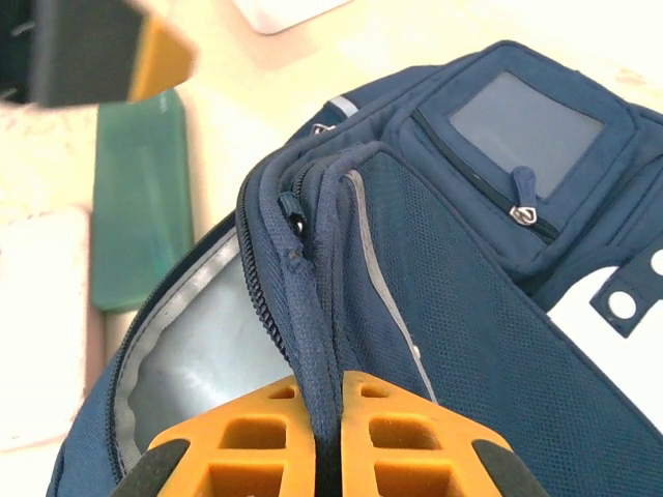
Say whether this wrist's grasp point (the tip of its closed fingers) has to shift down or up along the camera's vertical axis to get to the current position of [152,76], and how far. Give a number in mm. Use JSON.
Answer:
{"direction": "up", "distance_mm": 105}

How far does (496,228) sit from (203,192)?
23.4 cm

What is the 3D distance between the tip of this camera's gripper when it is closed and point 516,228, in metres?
0.183

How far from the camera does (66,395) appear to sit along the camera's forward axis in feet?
0.830

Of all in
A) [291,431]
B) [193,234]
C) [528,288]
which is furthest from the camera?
[193,234]

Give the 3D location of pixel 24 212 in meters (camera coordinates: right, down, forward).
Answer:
(-0.262, -0.030, 0.340)

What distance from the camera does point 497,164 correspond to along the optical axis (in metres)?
0.248

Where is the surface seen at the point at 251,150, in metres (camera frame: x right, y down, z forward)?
(-0.073, -0.086, 0.358)

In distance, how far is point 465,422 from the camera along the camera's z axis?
0.227 ft

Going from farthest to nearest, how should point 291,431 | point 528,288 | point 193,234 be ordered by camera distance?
point 193,234
point 528,288
point 291,431

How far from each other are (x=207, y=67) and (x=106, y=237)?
0.678 feet

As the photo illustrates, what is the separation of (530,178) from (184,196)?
0.814 feet

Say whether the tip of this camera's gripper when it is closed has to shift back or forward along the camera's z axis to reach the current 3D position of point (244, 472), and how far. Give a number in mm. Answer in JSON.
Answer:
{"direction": "back", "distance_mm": 34}

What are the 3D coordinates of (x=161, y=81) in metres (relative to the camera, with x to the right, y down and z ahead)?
(-0.072, -0.070, 0.168)

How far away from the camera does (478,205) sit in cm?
23.9

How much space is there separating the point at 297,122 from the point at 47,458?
31.4 centimetres

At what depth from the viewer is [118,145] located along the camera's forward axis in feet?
1.117

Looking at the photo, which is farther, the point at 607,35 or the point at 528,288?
the point at 607,35

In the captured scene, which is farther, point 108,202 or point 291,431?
point 108,202

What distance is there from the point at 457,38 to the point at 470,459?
438 millimetres

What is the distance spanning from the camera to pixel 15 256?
0.291 metres

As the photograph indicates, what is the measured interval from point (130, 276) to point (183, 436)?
0.838ft

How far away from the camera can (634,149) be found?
0.834 feet

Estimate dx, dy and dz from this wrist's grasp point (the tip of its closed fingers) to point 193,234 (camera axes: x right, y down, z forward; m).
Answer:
(-0.112, -0.046, 0.226)

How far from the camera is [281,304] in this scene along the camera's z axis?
0.263 feet

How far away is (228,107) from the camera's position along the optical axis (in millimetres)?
382
